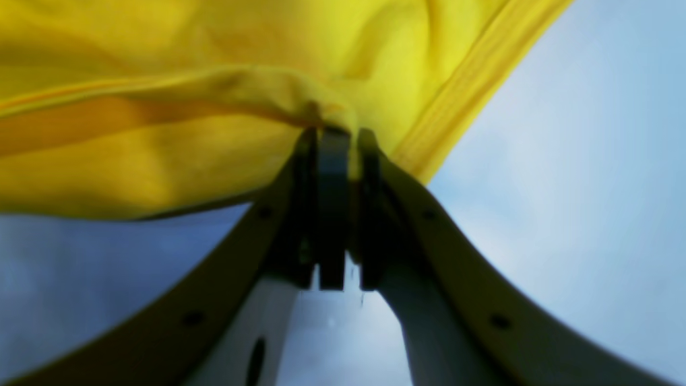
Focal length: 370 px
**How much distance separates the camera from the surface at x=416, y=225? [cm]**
7.8 centimeters

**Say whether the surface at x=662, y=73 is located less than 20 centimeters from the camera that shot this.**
yes

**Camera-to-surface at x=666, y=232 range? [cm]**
15.5 centimeters

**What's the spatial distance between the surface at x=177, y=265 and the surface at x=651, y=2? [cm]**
21.5 centimeters

